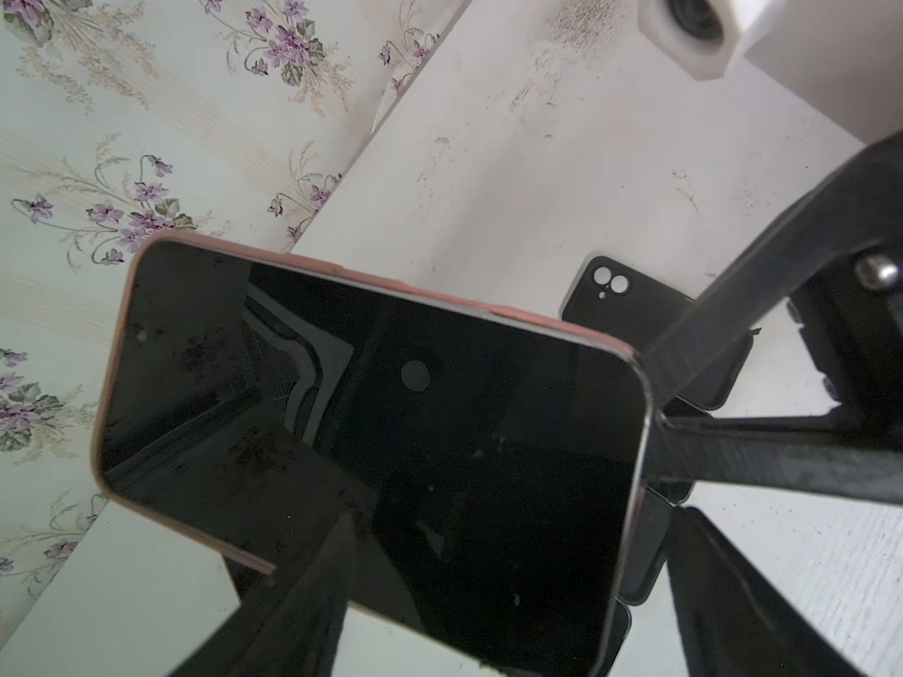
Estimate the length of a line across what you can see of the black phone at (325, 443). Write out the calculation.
Physical span ≈ 14.1 cm
Endpoints: (105, 389), (632, 519)
Span in pixels = √((632 - 105)² + (519 - 389)²) = 543 px
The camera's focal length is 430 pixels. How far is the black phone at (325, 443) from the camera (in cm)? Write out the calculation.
Distance from the camera = focal length × physical span / span in pixels = 430 × 14.1 / 543 = 11.2 cm
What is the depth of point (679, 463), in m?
0.09
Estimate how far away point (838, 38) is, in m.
0.10
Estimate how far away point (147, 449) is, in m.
0.12
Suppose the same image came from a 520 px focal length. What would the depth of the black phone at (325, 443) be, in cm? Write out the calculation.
Distance from the camera = focal length × physical span / span in pixels = 520 × 14.1 / 543 = 13.5 cm
